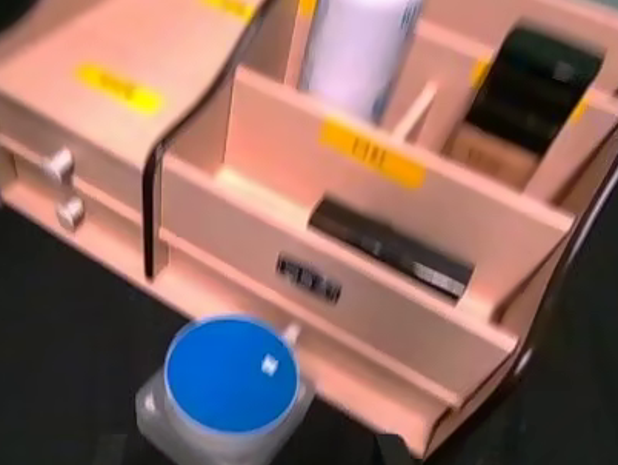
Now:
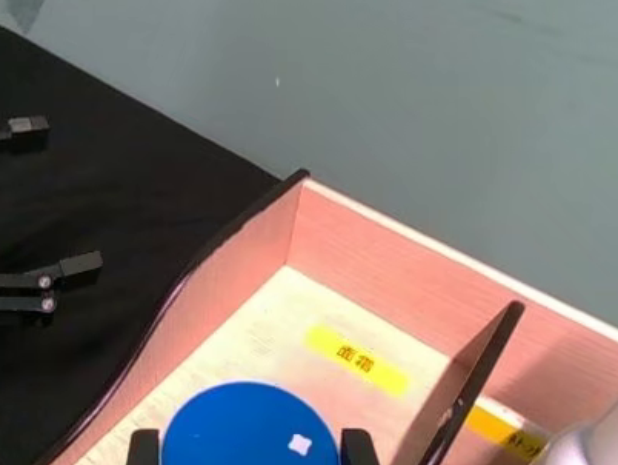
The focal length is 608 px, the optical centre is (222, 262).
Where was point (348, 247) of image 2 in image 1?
out of view
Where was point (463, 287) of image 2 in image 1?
out of view
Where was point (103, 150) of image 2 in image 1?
out of view
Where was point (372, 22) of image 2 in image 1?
out of view
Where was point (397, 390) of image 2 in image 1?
hidden
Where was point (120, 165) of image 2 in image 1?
out of view
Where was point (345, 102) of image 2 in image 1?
out of view
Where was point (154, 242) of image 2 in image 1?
out of view
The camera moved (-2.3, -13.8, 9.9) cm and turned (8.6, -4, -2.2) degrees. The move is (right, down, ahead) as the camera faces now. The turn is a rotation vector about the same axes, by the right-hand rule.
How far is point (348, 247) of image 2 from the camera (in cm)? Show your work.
In image 1: out of view, so can't triangulate
Estimated depth ≈ 28.3 cm
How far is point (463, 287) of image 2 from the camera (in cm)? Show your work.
In image 1: out of view, so can't triangulate
Estimated depth ≈ 25.5 cm
